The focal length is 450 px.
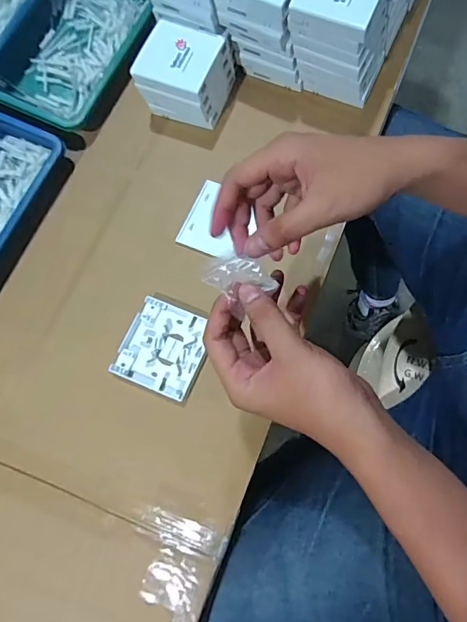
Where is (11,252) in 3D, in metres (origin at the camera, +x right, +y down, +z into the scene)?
(-0.249, -0.078, 0.582)

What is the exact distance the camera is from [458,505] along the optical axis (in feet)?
1.05

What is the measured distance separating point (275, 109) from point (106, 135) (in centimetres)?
21.3

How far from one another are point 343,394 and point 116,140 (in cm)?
43.3

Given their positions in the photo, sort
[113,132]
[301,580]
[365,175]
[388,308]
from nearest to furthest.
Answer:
1. [365,175]
2. [301,580]
3. [113,132]
4. [388,308]

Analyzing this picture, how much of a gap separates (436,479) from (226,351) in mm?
176

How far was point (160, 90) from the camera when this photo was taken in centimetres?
51.5

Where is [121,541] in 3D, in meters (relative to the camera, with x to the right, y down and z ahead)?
(-0.097, 0.212, 0.510)

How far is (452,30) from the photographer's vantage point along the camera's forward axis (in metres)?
1.42

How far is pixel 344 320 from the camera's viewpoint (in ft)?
3.72

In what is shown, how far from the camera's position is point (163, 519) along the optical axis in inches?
19.87

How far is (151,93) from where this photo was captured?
0.54 meters

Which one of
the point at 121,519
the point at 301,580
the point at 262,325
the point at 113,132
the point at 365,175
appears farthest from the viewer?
the point at 113,132

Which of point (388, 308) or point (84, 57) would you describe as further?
point (388, 308)

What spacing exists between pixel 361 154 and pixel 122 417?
1.368ft

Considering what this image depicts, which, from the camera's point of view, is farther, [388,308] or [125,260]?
[388,308]

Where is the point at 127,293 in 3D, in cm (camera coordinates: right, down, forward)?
(-12.8, -3.1, 62.3)

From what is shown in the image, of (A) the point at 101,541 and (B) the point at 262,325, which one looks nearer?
(B) the point at 262,325

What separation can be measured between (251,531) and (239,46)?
55.8 centimetres

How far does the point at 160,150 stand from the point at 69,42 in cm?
19.0

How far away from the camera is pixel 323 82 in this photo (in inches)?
20.42

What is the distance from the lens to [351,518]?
1.490ft

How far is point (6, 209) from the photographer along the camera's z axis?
1.872 feet
